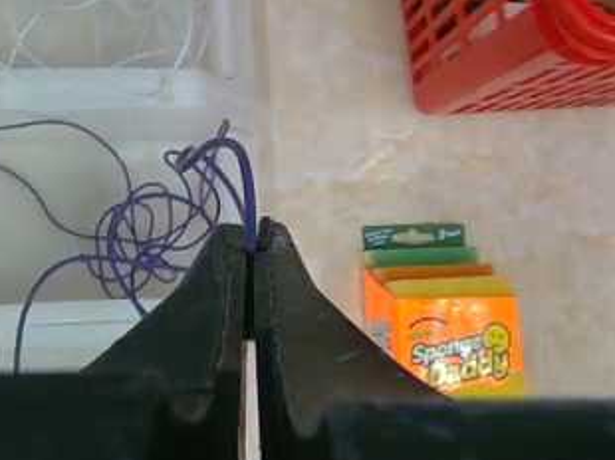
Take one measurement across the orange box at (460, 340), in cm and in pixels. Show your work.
Real size ≈ 8.9 cm
Opposite edges: (365, 320), (522, 354)
Size in the image = √((522 - 365)² + (354 - 320)²) = 161 px
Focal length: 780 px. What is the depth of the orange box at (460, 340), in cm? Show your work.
Depth = focal length · real size / size in the image = 780 · 8.9 / 161 = 43.1 cm
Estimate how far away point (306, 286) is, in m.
0.111
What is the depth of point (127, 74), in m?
0.414
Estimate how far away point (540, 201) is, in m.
0.518
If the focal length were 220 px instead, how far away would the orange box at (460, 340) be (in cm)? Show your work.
Depth = focal length · real size / size in the image = 220 · 8.9 / 161 = 12.2 cm
